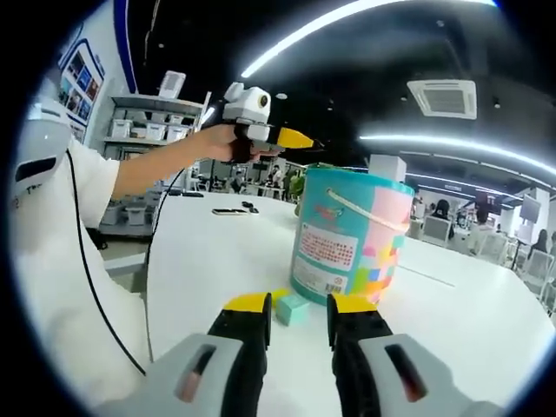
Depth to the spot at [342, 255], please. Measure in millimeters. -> 239 millimeters.
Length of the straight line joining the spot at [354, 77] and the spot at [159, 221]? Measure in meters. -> 2.924 meters.
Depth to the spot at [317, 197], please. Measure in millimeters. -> 263 millimeters.
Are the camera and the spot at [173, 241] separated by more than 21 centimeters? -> Yes.
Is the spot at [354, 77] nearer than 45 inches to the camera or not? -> No.
